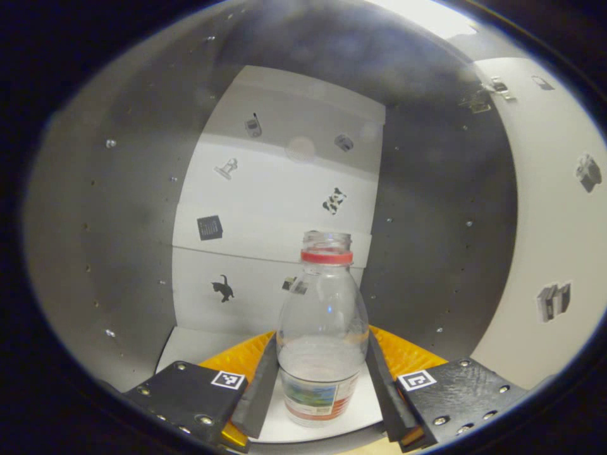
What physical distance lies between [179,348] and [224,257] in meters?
0.200

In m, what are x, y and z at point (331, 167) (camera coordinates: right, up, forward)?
(0.051, 0.130, 0.369)

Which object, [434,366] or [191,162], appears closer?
[434,366]

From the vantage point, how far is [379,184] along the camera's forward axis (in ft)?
1.300

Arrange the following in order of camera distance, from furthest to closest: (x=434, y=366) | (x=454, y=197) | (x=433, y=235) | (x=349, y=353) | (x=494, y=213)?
(x=433, y=235), (x=454, y=197), (x=494, y=213), (x=349, y=353), (x=434, y=366)

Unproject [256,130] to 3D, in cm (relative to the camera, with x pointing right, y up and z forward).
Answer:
(-9.0, 20.0, 32.4)

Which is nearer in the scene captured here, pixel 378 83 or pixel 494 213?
pixel 494 213

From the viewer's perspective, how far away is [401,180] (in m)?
0.329

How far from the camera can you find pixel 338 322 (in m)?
0.096

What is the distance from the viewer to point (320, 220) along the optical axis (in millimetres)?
363

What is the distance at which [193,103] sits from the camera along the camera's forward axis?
7.69 inches

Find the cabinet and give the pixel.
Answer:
(128, 240)

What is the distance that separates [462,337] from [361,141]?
0.441 meters

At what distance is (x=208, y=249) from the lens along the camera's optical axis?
30.9cm

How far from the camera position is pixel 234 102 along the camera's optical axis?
305 mm

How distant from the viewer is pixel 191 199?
11.65 inches

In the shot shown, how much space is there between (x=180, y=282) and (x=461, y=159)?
0.496 m

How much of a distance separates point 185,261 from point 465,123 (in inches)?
20.12
